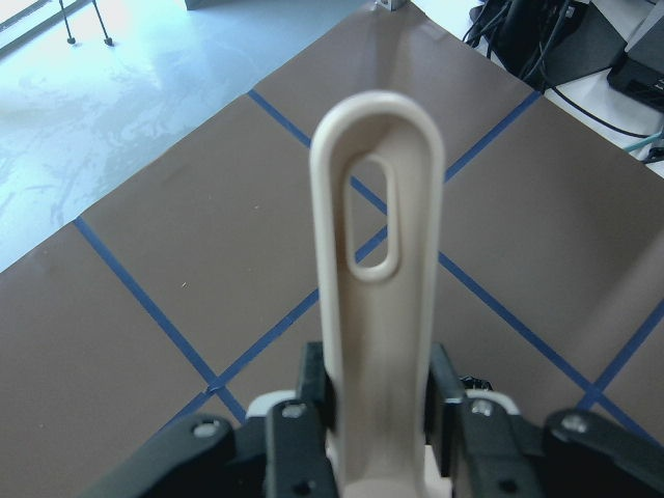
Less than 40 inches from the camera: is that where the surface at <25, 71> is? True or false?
false
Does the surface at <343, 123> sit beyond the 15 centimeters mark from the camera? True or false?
false
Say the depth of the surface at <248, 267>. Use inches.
approximately 18.9 inches
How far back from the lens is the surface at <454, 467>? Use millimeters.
approximately 111 millimeters
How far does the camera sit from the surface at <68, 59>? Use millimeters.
approximately 1645 millimeters
